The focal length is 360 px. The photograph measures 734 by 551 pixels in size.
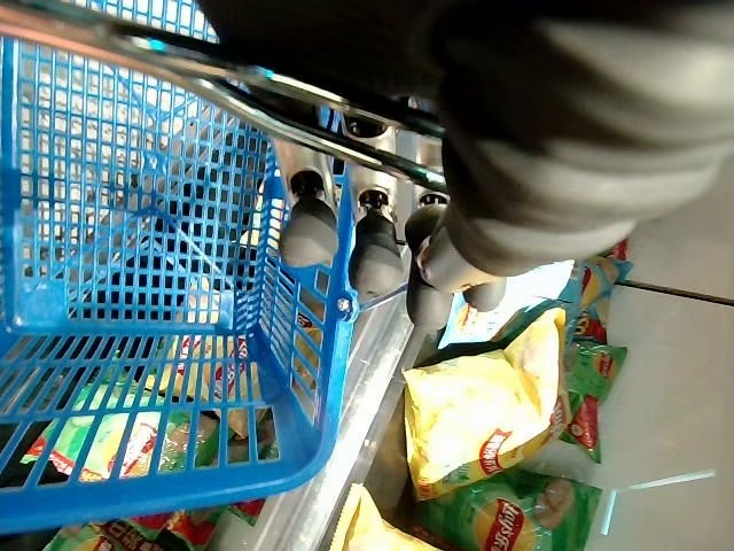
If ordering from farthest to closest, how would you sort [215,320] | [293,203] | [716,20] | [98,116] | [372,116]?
[215,320], [98,116], [293,203], [372,116], [716,20]

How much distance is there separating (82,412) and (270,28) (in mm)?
298

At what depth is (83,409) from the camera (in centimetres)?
25.7

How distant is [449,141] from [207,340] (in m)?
0.37

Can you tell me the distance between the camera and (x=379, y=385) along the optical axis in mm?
344

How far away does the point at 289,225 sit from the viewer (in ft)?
0.36

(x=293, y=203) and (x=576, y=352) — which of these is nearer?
(x=293, y=203)

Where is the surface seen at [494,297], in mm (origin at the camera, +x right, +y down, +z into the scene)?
(43, 1, 128)

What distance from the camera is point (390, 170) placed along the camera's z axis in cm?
10.5

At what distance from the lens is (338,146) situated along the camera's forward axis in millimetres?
95

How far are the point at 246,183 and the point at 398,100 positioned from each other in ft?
1.02

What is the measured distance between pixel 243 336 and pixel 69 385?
0.14m

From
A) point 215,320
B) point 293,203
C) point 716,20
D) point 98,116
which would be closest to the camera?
point 716,20

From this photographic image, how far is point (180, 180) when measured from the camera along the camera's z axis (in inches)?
13.19

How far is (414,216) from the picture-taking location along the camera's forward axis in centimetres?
12.7

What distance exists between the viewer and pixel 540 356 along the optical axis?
0.40 metres

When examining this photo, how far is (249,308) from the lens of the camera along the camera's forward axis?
1.246 feet

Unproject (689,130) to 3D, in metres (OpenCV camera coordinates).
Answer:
(0.038, -0.020, 0.043)

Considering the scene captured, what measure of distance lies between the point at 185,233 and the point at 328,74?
33.0 cm

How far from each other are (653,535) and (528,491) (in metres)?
0.15

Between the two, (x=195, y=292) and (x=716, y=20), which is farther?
(x=195, y=292)

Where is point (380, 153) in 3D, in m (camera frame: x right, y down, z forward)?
(0.001, -0.039, 0.099)

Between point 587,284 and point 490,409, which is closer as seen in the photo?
point 490,409
